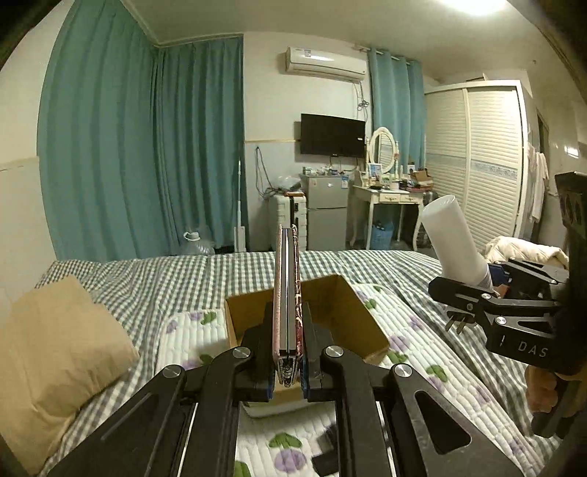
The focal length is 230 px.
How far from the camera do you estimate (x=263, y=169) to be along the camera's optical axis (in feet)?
7.116

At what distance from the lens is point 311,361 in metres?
0.074

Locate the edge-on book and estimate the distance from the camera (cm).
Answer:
[287,294], 8.4 cm

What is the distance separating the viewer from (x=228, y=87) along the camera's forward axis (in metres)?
1.806

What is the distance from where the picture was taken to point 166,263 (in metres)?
0.626

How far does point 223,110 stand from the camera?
1.889 m

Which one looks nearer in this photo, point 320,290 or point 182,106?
point 320,290

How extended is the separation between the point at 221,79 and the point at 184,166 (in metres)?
1.005

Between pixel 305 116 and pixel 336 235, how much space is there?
49.18 inches

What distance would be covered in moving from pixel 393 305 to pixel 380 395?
1.572ft

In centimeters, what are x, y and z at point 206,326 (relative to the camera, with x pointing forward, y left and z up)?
(44.0, 16.3, -15.6)

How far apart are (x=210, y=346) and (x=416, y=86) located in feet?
10.817

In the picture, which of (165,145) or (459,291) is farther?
(165,145)

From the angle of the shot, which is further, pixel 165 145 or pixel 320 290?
pixel 165 145

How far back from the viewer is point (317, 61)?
1.655 m

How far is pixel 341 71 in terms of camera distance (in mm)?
1768

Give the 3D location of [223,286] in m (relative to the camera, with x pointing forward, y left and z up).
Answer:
(0.559, 0.155, -0.089)

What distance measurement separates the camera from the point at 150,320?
1.373ft
